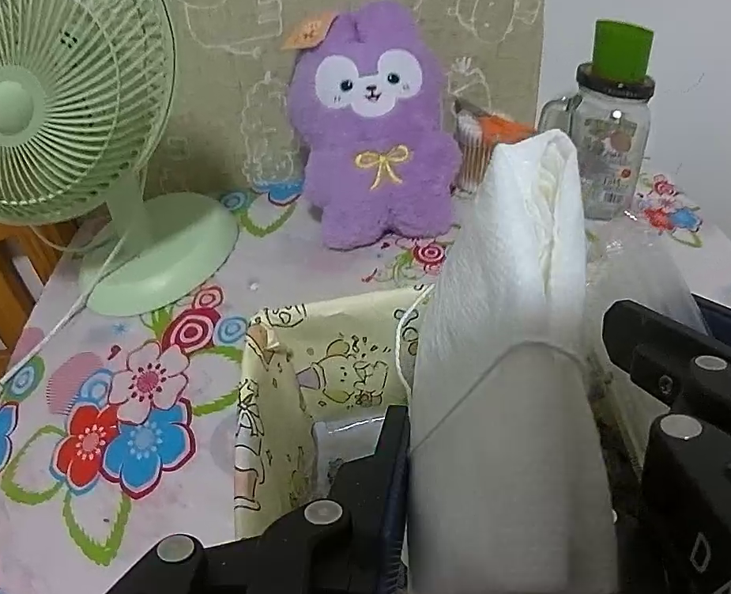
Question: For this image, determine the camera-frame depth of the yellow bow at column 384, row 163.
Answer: 38.5 cm

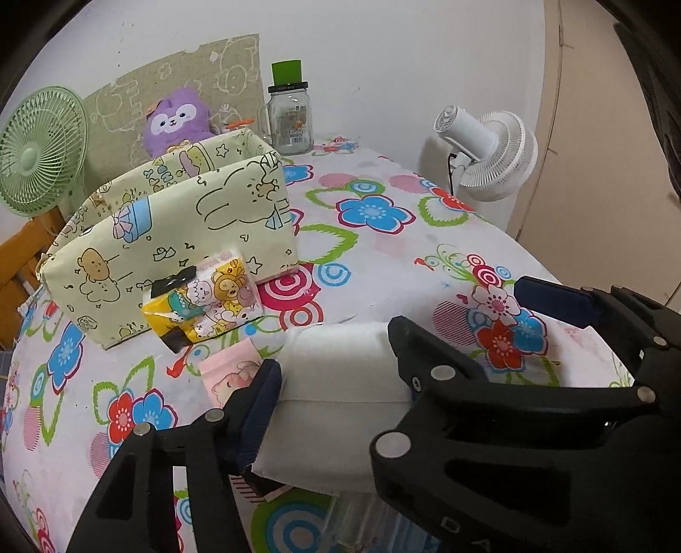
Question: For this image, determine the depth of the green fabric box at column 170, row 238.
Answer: 13.0 cm

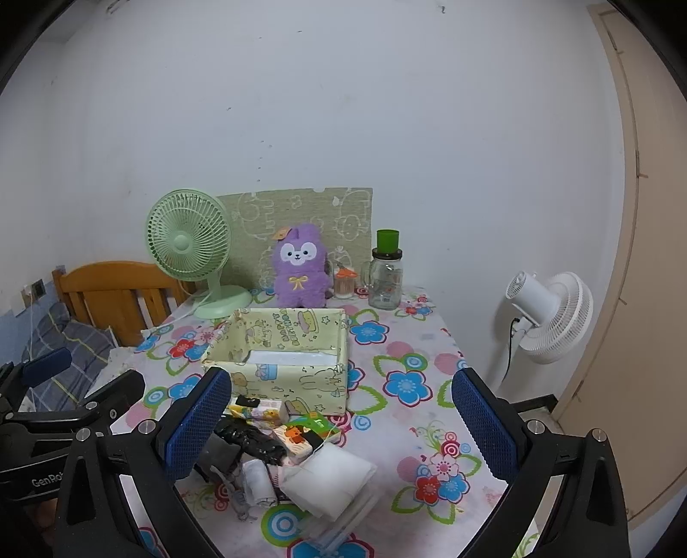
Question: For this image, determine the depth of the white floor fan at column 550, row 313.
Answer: 56.6 cm

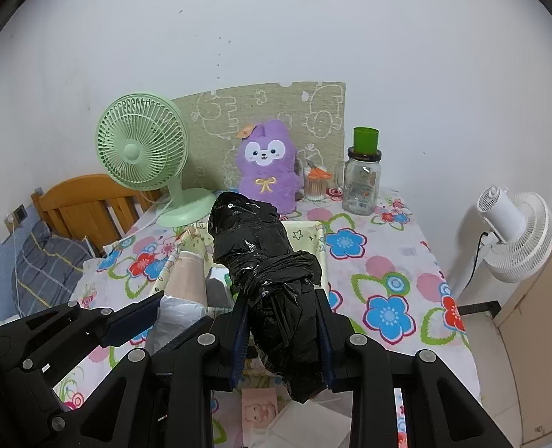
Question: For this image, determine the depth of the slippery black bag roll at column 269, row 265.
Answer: 10.7 cm

